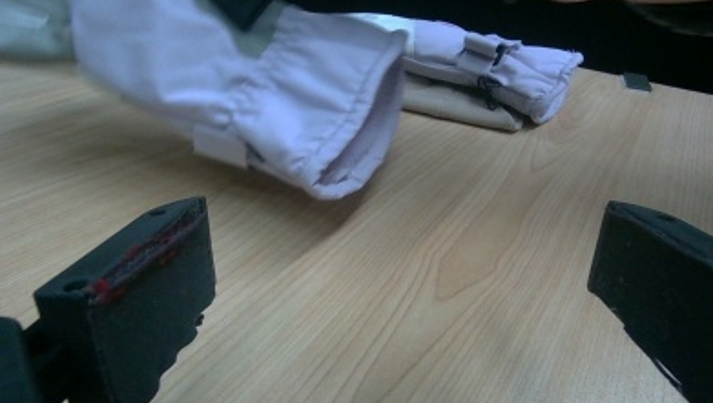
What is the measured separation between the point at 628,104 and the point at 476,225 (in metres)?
0.237

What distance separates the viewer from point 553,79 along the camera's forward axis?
0.290m

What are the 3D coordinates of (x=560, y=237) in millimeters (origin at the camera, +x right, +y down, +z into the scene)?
(103, 18, 196)

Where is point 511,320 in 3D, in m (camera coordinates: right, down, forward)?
(0.062, 0.047, 0.155)

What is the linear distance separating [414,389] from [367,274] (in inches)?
2.14

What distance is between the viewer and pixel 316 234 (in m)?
0.196

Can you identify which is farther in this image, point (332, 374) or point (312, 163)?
point (312, 163)

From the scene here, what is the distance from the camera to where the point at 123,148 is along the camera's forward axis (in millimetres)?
260

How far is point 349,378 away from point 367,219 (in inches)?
3.41

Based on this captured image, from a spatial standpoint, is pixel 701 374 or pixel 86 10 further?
pixel 86 10

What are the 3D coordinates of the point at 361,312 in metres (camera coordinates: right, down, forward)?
(0.002, 0.044, 0.158)

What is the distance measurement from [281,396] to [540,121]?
10.45 inches

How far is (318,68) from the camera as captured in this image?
0.614 feet

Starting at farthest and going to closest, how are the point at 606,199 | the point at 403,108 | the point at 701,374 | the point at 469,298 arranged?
1. the point at 403,108
2. the point at 606,199
3. the point at 469,298
4. the point at 701,374

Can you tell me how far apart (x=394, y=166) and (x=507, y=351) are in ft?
0.433

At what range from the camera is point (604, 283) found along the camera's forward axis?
0.283 feet

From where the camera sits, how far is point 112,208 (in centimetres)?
20.9

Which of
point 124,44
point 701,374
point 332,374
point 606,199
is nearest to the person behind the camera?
point 701,374

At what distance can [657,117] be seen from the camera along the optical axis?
314 millimetres

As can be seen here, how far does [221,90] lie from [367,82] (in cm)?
6.9

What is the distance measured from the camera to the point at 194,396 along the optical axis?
0.130 metres

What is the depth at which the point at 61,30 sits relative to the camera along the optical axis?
0.203 meters

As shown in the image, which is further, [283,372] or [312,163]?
[312,163]
